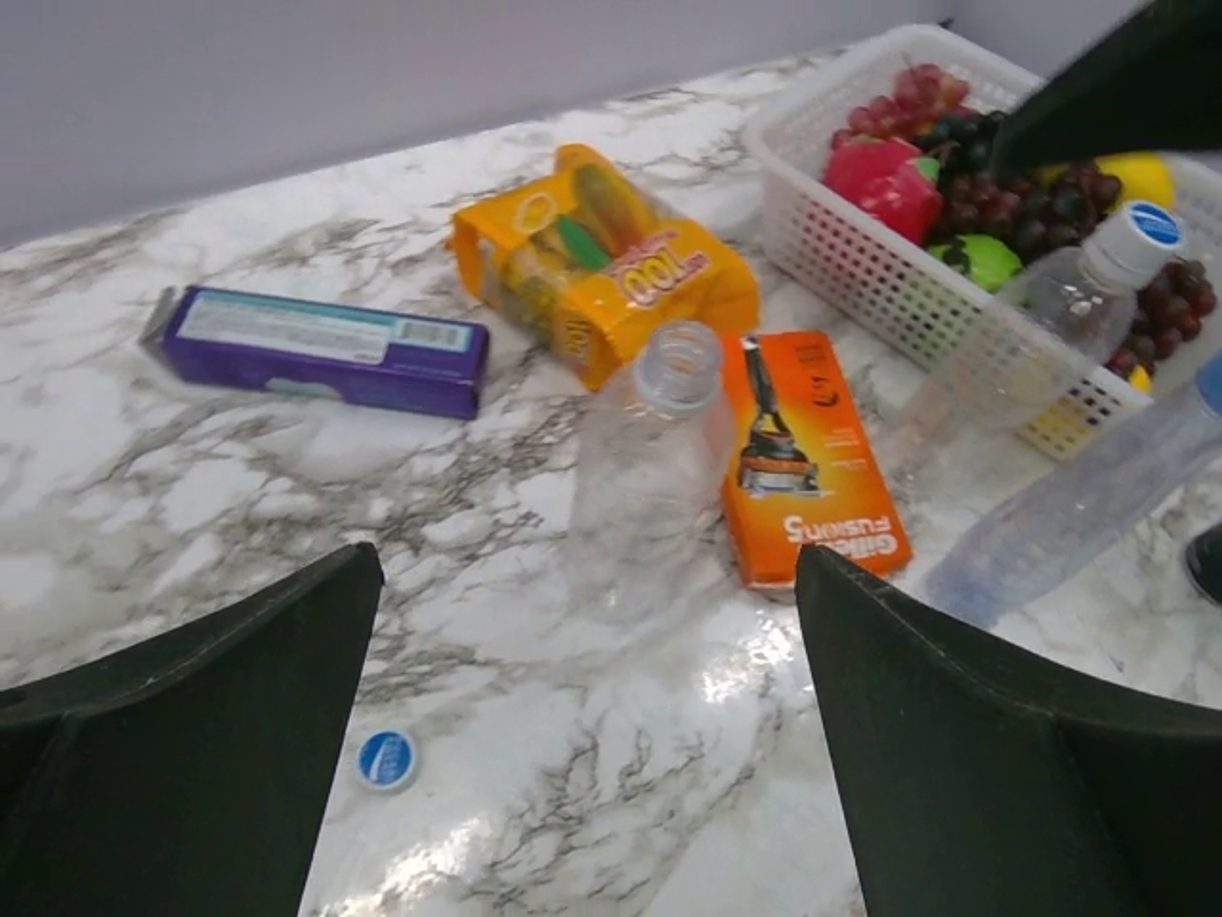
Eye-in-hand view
1. Quick check: width of the loose blue cap? Round it. Answer in a sentence.
The estimated width of the loose blue cap is 3 centimetres.
2. Is it the orange pouch or the loose blue cap that's closer to the camera? Answer in a sentence.
Between the orange pouch and the loose blue cap, the lens is nearest to the loose blue cap.
